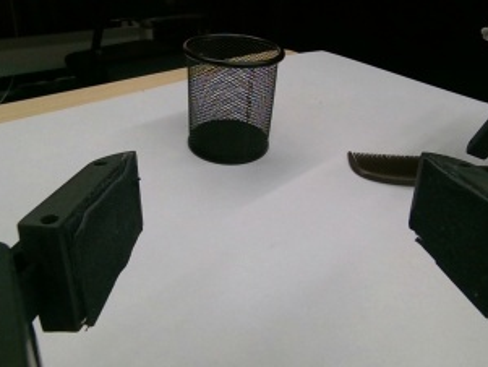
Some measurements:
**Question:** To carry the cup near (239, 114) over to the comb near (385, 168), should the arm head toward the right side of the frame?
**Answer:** yes

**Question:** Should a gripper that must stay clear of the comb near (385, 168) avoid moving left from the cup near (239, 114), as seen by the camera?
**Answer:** no

